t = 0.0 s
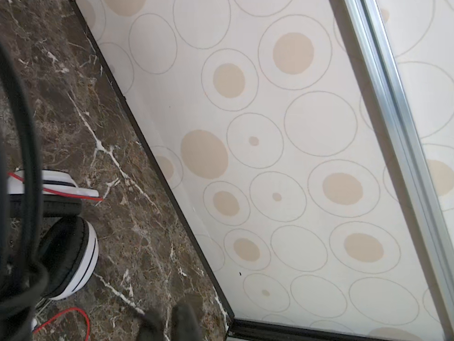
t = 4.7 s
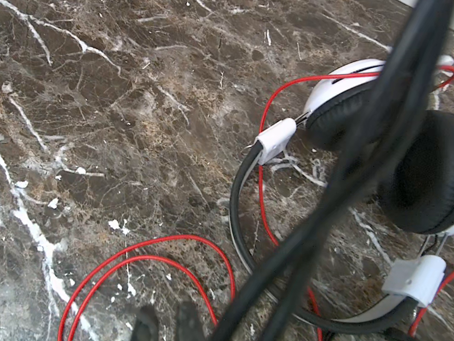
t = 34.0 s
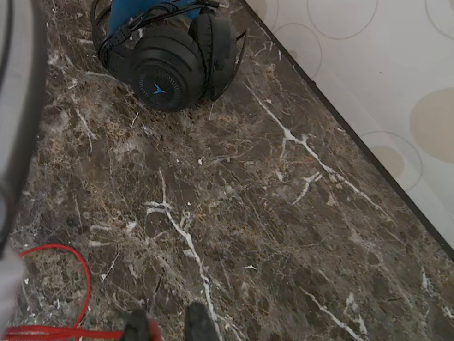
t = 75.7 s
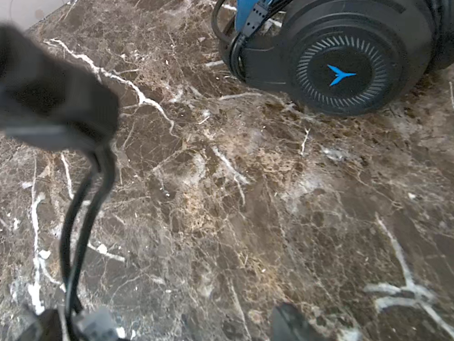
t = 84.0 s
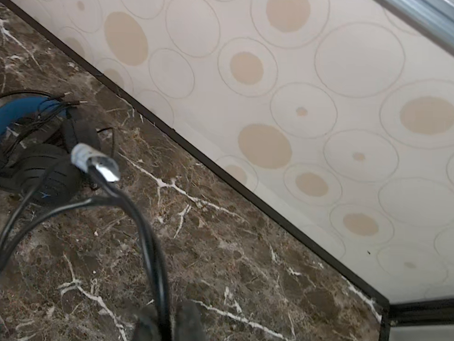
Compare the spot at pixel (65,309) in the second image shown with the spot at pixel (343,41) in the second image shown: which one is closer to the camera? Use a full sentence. The spot at pixel (65,309) in the second image shown is closest.
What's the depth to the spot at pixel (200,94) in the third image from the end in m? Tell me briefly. 0.382 m, roughly.
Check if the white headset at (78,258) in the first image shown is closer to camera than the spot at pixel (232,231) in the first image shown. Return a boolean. True
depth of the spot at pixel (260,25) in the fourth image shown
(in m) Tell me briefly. 0.250 m or so.
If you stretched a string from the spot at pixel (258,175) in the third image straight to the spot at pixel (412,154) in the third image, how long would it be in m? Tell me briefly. roughly 0.249 m
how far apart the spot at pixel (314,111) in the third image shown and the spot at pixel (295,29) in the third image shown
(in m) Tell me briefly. I get 0.144 m.
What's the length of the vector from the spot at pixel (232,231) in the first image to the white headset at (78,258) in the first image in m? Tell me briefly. Just about 0.392 m.
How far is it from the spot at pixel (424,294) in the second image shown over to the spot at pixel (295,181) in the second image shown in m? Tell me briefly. 0.127 m
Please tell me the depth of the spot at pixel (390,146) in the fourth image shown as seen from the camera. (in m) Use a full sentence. The camera is 0.262 m from the spot at pixel (390,146) in the fourth image shown.
